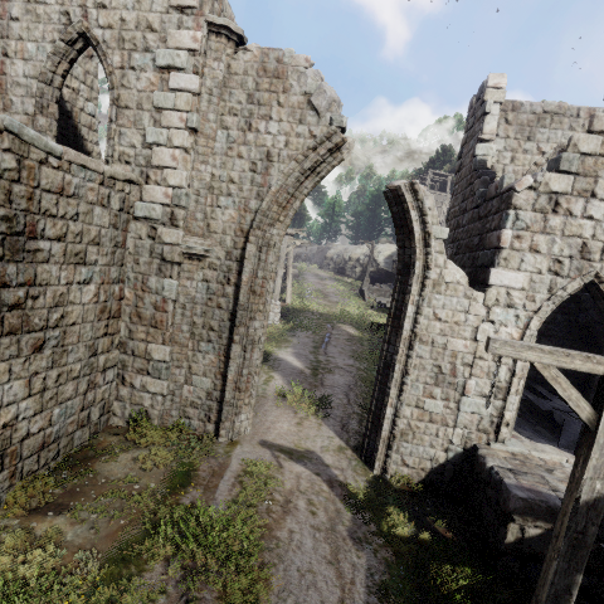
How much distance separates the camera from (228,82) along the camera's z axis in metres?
9.54

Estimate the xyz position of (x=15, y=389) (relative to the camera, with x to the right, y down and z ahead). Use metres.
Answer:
(-5.08, 1.56, 6.70)

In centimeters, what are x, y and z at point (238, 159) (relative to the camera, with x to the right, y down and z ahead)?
(-154, -333, 963)

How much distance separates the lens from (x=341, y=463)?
9717mm

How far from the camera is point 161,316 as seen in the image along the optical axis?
31.6ft

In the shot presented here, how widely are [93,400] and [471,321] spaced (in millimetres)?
8917

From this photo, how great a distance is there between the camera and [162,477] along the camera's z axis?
8283 millimetres

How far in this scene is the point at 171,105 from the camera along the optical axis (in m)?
9.23

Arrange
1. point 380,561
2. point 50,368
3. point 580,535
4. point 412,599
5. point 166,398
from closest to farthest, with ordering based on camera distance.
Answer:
point 580,535 < point 412,599 < point 380,561 < point 50,368 < point 166,398

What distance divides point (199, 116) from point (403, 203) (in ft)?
16.6

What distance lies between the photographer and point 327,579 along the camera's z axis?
20.8ft

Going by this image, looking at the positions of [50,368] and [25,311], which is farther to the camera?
[50,368]

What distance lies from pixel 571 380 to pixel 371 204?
2339 inches

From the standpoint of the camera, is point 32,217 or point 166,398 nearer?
point 32,217

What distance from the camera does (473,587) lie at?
6.95 metres

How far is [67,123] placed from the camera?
12.7 meters

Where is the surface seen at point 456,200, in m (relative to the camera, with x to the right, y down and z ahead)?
(5.07, -3.31, 14.05)

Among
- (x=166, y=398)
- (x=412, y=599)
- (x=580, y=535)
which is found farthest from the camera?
(x=166, y=398)

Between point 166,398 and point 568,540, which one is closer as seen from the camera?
point 568,540

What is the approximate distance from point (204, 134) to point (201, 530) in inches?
332

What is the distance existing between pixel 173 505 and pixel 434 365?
6413 mm

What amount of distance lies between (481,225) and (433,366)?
13.0 feet

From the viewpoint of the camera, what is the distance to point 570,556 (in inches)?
184
